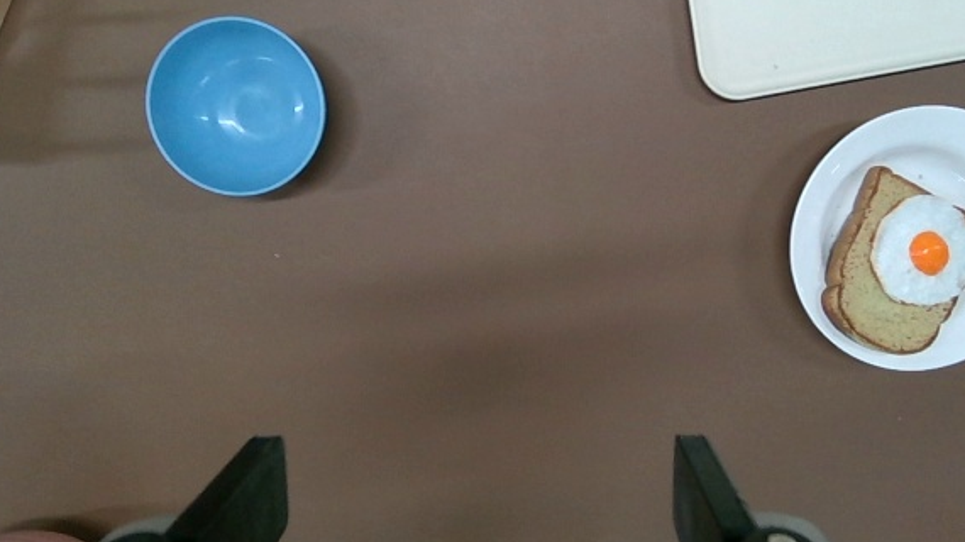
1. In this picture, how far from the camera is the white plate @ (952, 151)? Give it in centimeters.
54.1
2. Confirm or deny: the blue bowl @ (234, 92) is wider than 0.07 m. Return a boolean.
True
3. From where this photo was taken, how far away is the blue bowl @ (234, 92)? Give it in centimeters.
53.3
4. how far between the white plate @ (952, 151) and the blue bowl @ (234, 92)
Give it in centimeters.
59.5
